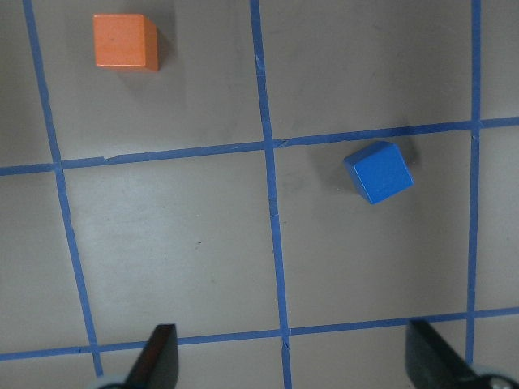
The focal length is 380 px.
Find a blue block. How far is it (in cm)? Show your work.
Pixel: (377, 168)
Edges: (367, 147), (391, 195)
Size in the image = √((391 - 367)² + (195 - 147)²) = 54 px
Real size ≈ 5.9 cm
Depth = focal length × real size / size in the image = 380 × 5.9 / 54 = 41.5 cm
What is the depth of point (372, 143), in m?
0.43
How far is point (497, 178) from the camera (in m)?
0.44
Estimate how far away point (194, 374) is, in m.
0.49
